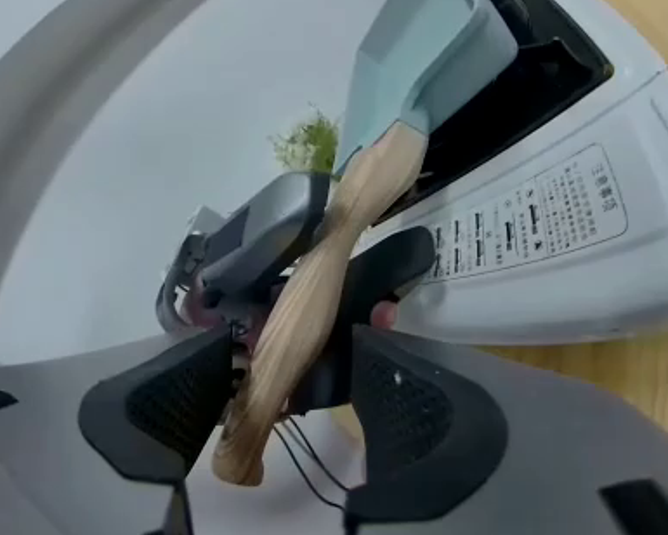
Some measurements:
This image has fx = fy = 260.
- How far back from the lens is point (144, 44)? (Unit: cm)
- 36.5 cm from the camera.
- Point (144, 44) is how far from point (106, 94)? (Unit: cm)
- Close to 18.1 cm.
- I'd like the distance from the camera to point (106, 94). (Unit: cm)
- Close to 33.1 cm.
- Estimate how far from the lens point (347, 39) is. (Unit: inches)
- I'd say 24.1 in.
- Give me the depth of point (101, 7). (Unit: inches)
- Somewhere near 9.8 in.
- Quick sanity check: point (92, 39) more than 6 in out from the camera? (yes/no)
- Yes
